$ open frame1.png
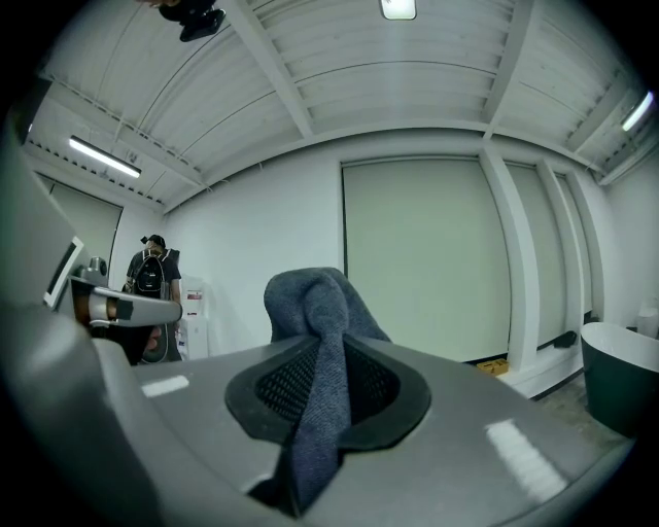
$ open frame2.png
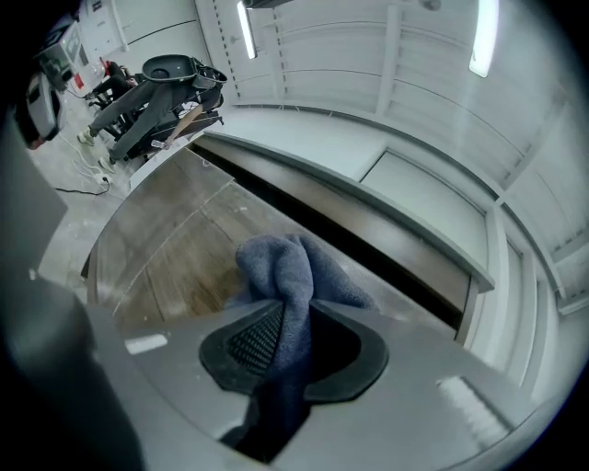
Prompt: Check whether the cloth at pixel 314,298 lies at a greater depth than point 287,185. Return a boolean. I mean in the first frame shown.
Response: false

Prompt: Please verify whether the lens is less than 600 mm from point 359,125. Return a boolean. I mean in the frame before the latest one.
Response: false

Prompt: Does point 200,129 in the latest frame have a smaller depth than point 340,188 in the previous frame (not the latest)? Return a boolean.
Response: false

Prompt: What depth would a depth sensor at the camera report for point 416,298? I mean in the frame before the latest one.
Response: 1122 mm

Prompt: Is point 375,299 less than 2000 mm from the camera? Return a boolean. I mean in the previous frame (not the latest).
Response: true

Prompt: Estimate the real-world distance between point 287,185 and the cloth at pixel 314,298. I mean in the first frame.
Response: 1609 mm

